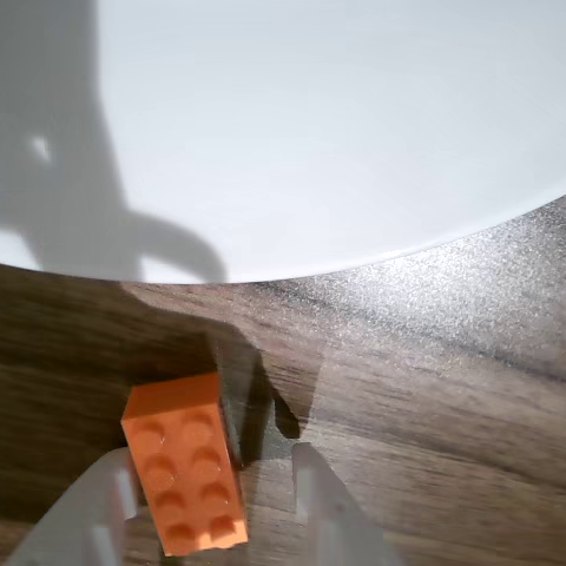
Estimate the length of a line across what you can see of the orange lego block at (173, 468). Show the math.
Actual span ≈ 1.8 cm
Endpoints: (140, 475), (229, 458)
Apparent span = √((229 - 140)² + (475 - 458)²) = 91 px
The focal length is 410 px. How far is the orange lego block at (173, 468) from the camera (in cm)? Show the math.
Depth = focal length × actual span / apparent span = 410 × 1.8 / 91 = 8.1 cm
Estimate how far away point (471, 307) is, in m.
0.094
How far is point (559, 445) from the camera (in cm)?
11.0
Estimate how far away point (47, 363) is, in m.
0.089
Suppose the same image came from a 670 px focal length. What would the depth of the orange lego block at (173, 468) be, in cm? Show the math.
Depth = focal length × actual span / apparent span = 670 × 1.8 / 91 = 13.3 cm
